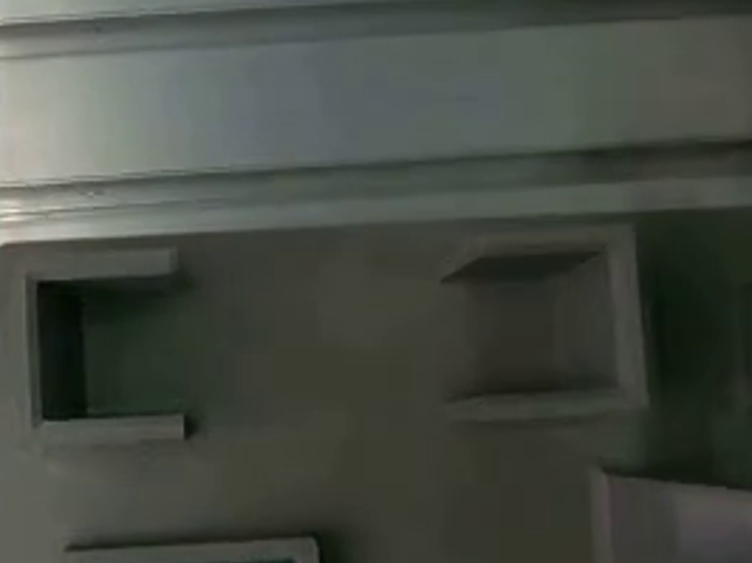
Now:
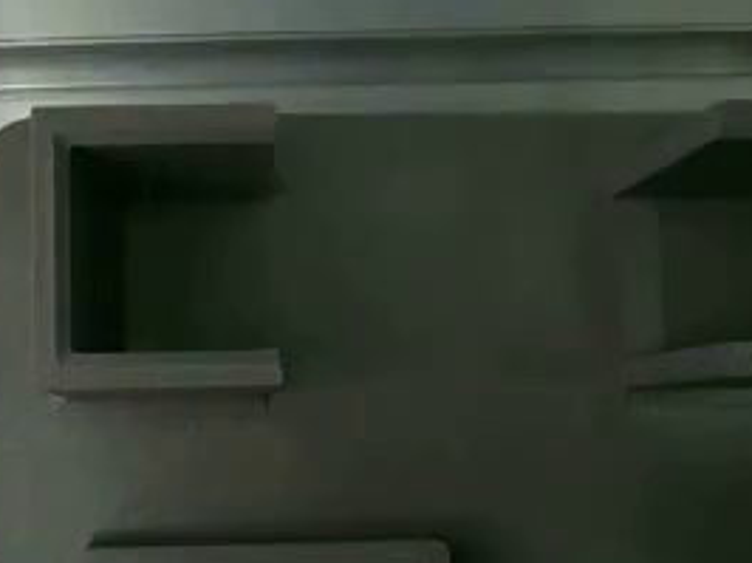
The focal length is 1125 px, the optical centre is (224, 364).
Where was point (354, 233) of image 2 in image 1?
[247, 317]
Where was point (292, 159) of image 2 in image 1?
[201, 265]
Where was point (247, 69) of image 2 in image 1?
[167, 196]
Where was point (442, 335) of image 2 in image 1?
[313, 388]
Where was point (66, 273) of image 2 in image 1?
[36, 366]
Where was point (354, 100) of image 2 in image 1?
[247, 216]
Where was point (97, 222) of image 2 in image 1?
[58, 323]
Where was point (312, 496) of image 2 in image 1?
[223, 508]
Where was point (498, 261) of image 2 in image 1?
[353, 333]
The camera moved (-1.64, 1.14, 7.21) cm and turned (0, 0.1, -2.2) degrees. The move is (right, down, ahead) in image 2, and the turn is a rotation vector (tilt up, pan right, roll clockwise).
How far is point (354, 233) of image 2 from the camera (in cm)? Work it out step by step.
Same point in image 1: (247, 317)
Lens distortion: small
Corrected for the turn = (247, 317) rotated by (0, -0.1, 2.2) degrees = (247, 318)
Parallax in x = 247 - 354 = -107 px
Pixels from centre = 247 - 224 = 23 px
Depth = (focal length · move right - pixels from centre · move ahead) / parallax = (1125 · (-1.64) - 23 · 7.21) / (-107) = (-1845 - 165.83) / (-107) = -2010.83 / (-107) = 18.8 cm
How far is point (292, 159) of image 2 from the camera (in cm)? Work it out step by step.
Same point in image 1: (201, 265)
Lens distortion: small
Corrected for the turn = (201, 265) rotated by (0, -0.1, 2.2) degrees = (203, 264)
Parallax in y = 264 - 159 = 105 px
Pixels from centre = 264 - 364 = -100 px
Depth = (focal length · move down - pixels from centre · move ahead) / parallax = (1125 · 1.14 - (-100) · 7.21) / 105 = (1282.5 - (-721)) / 105 = 2003.5 / 105 = 19.1 cm
